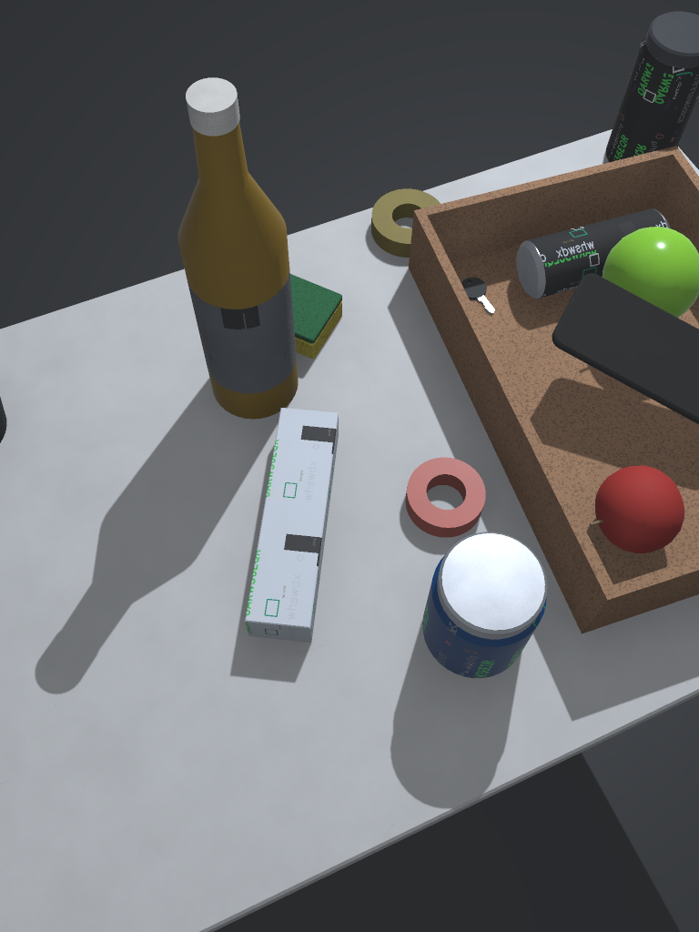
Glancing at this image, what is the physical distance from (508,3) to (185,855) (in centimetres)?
215.3

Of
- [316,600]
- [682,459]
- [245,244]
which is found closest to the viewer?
[245,244]

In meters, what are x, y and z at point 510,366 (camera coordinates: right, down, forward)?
(0.143, -0.089, 0.791)

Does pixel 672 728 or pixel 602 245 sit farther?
pixel 672 728

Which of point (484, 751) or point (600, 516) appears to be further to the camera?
point (600, 516)

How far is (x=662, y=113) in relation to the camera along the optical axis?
829 millimetres

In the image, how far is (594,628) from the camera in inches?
26.61

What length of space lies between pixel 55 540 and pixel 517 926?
89.1 centimetres

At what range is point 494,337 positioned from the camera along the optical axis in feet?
2.645

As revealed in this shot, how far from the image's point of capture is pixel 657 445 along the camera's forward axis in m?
0.754

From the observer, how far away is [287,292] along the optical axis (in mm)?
658

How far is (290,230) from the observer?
5.939 feet

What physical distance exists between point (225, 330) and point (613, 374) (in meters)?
0.312

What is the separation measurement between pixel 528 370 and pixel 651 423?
0.114 metres

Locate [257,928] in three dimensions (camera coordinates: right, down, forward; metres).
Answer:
(-0.126, 0.630, 1.210)

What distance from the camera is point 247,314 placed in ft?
2.103

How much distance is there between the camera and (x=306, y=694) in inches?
25.74
